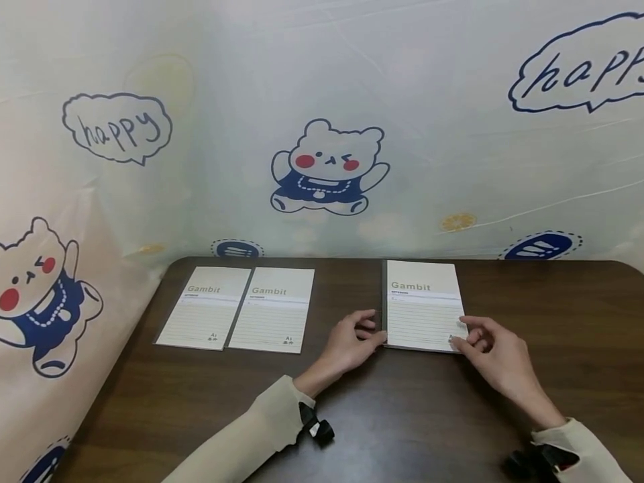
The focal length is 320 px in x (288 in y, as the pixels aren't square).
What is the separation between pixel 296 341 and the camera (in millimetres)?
579

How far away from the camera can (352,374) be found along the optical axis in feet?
1.80

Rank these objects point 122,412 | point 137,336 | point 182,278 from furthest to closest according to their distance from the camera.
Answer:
point 182,278 → point 137,336 → point 122,412

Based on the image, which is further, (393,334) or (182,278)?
(182,278)

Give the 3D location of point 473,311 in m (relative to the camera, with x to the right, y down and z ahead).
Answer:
(0.299, 0.154, 0.643)

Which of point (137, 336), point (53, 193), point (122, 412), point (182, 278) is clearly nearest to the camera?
point (53, 193)

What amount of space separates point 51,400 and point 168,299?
29.0 centimetres

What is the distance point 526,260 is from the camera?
70.5cm

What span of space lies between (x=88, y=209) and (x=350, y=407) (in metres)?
0.56

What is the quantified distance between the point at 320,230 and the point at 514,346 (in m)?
0.38

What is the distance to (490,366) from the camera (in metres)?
0.45

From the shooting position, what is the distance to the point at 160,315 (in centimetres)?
64.5

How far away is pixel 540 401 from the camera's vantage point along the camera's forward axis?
41.7 cm

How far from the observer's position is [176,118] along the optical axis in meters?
0.43

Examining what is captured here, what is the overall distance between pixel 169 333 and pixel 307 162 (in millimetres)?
451

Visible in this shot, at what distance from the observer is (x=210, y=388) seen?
0.52 meters

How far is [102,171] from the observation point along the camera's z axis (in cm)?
51.1

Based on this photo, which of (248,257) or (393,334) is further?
(248,257)

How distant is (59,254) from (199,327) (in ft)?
0.91

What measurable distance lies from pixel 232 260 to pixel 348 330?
1.201 ft

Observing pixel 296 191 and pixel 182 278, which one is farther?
pixel 182 278

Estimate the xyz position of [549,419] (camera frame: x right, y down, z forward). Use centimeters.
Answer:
(27.8, 24.2, 40.1)

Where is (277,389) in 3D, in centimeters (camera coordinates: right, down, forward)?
(-6.1, 22.6, 43.2)
